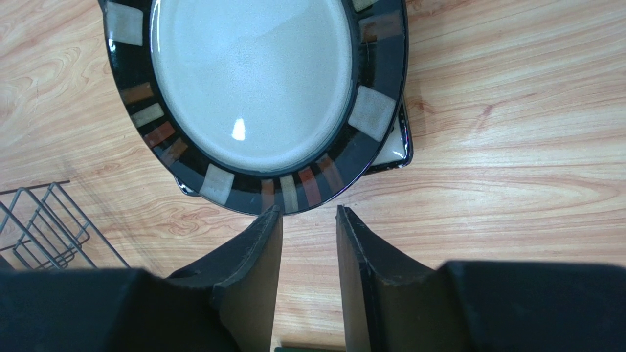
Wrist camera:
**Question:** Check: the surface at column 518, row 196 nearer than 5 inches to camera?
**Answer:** No

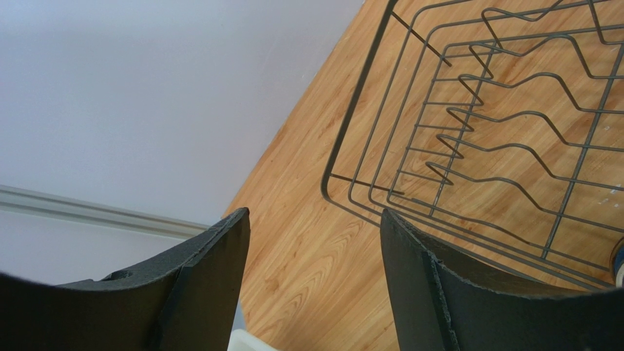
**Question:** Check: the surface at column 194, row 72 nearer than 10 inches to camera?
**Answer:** No

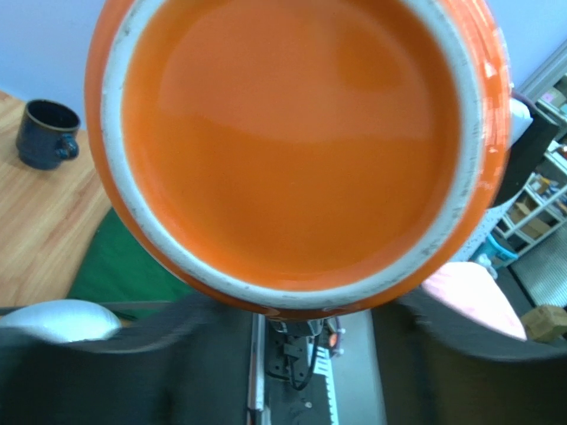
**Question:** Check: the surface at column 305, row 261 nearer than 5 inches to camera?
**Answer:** Yes

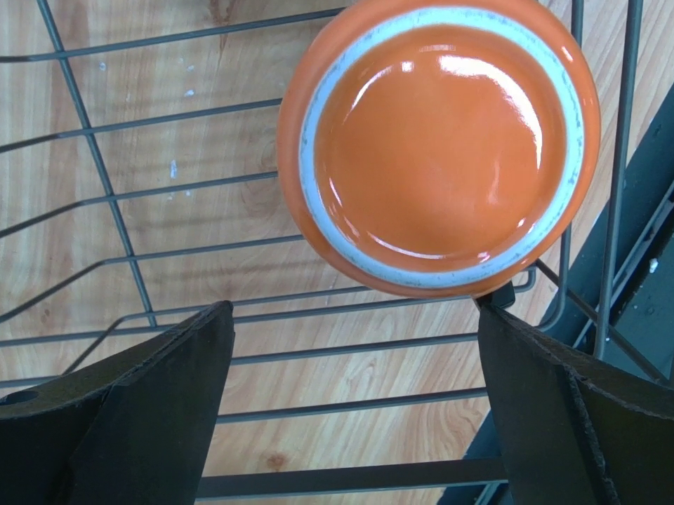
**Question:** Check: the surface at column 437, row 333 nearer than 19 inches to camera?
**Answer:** Yes

